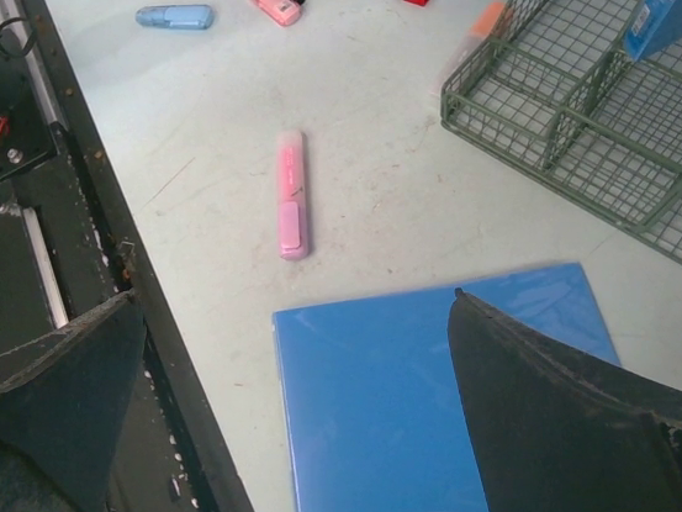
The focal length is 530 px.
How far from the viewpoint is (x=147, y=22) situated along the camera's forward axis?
54.3cm

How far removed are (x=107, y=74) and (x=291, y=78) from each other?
199mm

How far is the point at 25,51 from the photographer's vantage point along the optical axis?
0.521 m

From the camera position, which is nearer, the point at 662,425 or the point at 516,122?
the point at 662,425

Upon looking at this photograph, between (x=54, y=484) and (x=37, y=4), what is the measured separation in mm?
676

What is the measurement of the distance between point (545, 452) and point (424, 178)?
14.26 inches

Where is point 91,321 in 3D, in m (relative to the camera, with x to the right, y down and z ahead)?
(-0.055, 0.014, 0.113)

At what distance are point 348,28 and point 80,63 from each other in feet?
0.942

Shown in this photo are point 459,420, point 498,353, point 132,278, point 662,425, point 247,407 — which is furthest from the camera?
point 132,278

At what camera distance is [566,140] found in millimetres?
432

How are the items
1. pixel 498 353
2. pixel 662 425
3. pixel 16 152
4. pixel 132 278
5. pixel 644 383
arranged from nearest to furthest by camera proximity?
pixel 662 425
pixel 644 383
pixel 498 353
pixel 132 278
pixel 16 152

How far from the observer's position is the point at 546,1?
493 millimetres

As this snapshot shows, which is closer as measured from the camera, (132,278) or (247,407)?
(247,407)

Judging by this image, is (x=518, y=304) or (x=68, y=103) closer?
(x=518, y=304)

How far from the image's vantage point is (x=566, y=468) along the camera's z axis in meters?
0.088

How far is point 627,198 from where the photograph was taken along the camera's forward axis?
415 millimetres

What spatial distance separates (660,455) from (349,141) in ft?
1.368

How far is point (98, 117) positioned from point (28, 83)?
0.316 ft

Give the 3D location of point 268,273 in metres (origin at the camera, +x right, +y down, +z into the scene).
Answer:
(-0.059, 0.014, 0.425)

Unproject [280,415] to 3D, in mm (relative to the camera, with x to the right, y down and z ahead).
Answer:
(-44, 114, 383)

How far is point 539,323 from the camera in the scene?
384 millimetres

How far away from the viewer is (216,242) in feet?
1.447

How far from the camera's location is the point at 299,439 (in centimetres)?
36.3
